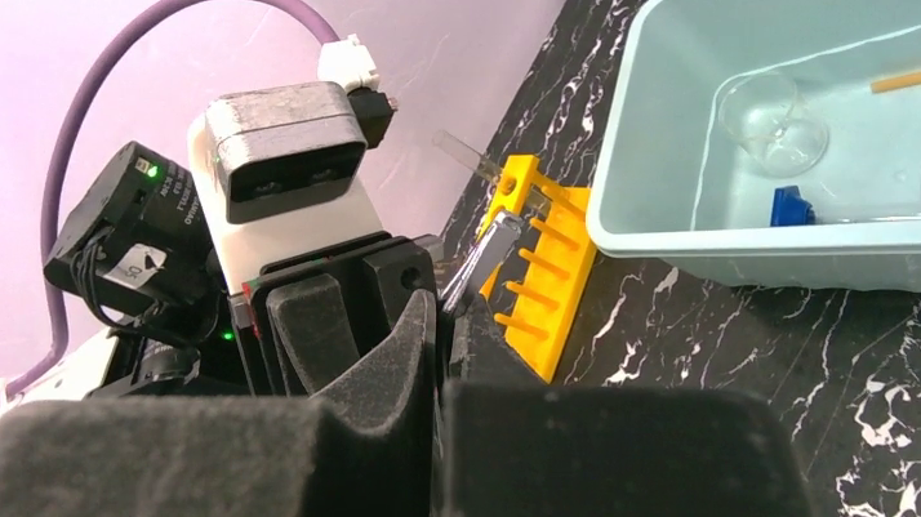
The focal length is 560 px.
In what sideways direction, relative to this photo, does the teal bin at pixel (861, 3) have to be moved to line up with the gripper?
left
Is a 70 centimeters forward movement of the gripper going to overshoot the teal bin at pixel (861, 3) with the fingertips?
yes
